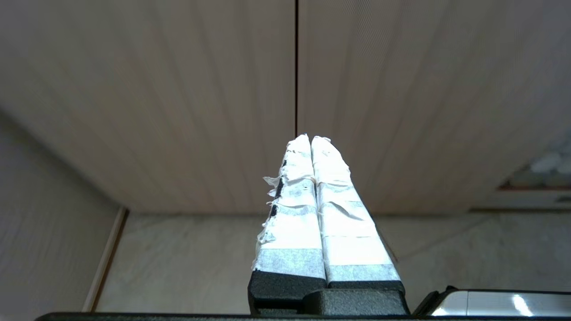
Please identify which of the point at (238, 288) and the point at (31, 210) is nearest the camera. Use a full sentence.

Between the point at (238, 288) and the point at (31, 210), the one that comes first in depth is the point at (31, 210).

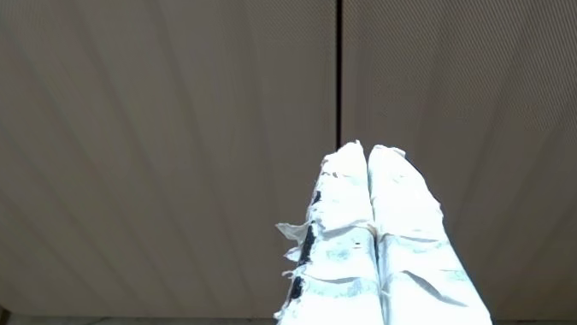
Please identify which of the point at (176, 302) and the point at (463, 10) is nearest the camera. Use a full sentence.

Between the point at (176, 302) and the point at (463, 10), the one that comes first in depth is the point at (463, 10).

